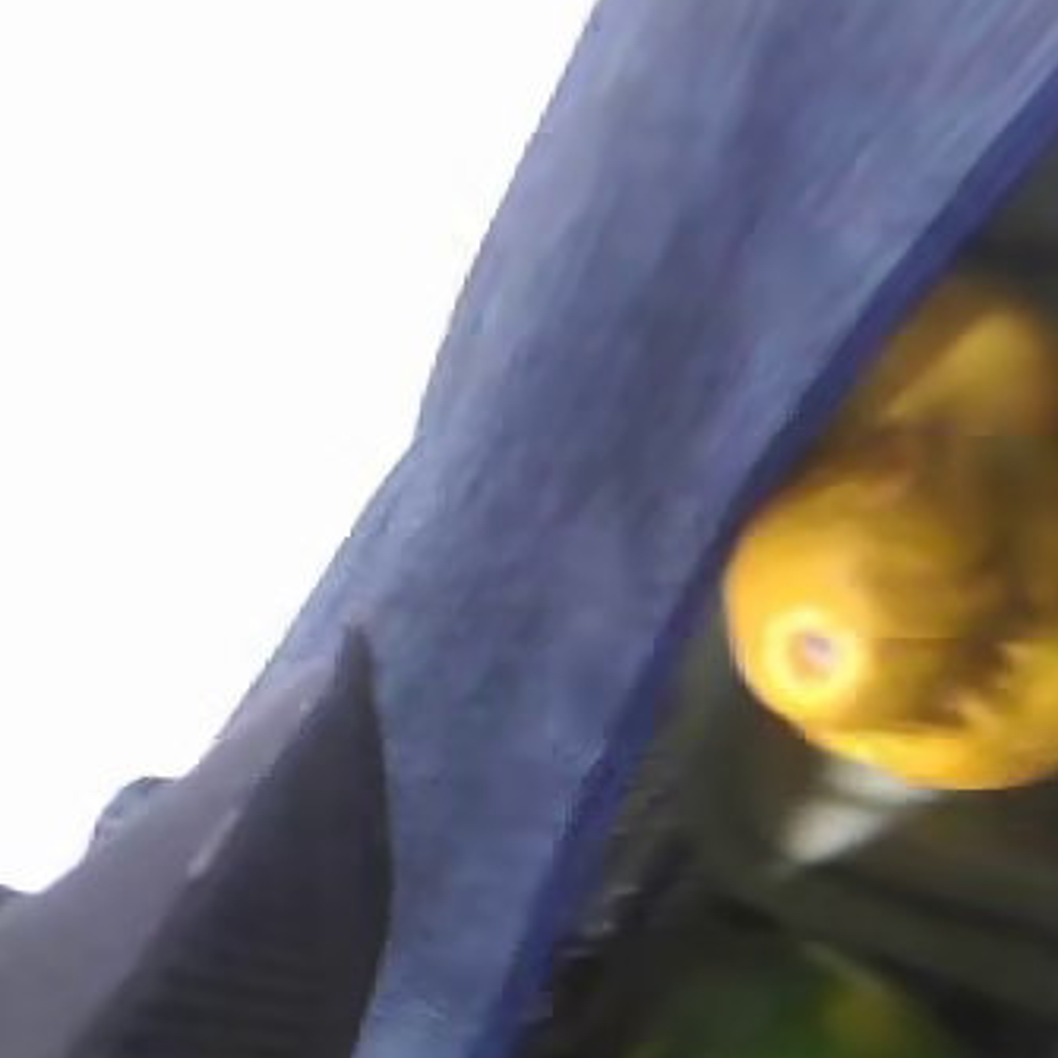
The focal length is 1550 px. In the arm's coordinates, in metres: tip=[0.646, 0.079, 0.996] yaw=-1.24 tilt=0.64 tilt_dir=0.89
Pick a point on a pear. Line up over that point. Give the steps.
Pear: pixel (930, 617)
Going straight down, the gripper lands at: (933, 697)
Error right in the image ≈ 0.000 m
Error up in the image ≈ 0.009 m
Image right, in the arm's axes = (cos(yaw), sin(yaw)) = (cos(-1.24), sin(-1.24)) = (0.325, -0.946)
Image up, in the arm's axes = (-sin(yaw), cos(yaw)) = (0.946, 0.325)
Move = error right × image right + error up × image up = 0.000 × (0.325, -0.946) + 0.009 × (0.946, 0.325) = (0.009, 0.003) m
Goal = tip + move = (0.646, 0.079) + (0.009, 0.003) = (0.655, 0.082) m
Length of the move = √(0.009² + 0.003²) = 0.009 m
Lined up to begin with (within 0.02 m)? 0.009 < 0.02, so yes
